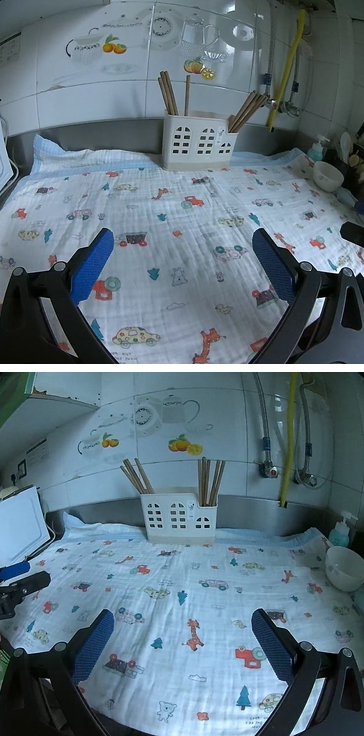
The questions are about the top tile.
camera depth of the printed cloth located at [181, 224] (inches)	11.2
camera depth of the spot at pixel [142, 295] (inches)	6.8
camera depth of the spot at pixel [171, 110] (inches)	13.6
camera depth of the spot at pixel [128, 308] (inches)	6.0
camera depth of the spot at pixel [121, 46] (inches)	12.7
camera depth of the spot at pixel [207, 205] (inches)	13.0
